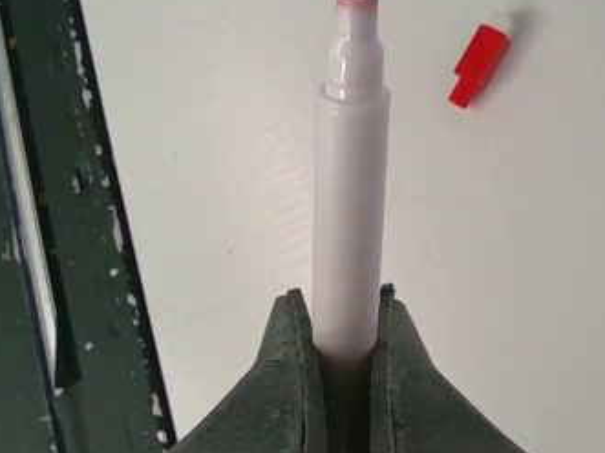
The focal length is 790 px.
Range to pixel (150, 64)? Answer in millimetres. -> About 406 millimetres from the camera.
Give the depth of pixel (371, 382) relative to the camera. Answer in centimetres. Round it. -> About 10 centimetres from the camera.
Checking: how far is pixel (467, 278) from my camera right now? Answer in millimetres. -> I'd estimate 318 millimetres.
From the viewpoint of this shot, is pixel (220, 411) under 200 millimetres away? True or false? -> True.
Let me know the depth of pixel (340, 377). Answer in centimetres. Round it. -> 10 centimetres from the camera.
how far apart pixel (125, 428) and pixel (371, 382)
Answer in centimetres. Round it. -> Estimated: 30 centimetres.
